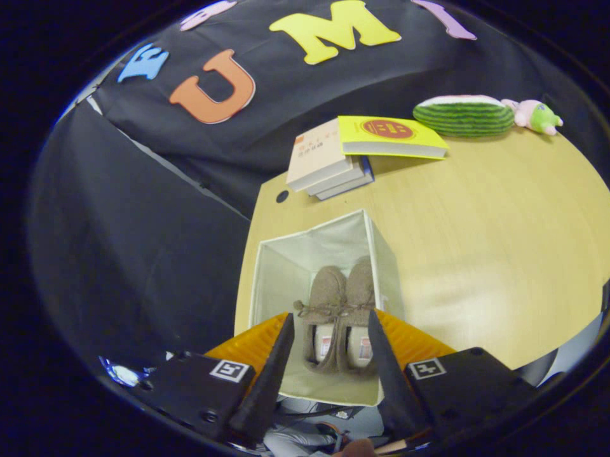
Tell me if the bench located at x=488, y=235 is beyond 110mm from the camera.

Yes.

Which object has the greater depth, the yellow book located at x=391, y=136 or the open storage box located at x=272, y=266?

The yellow book.

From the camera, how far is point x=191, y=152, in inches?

30.2in.

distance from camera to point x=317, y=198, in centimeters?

60.2cm.

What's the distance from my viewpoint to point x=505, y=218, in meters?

0.256m.

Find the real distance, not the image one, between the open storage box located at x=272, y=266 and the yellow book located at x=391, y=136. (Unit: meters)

0.418m.

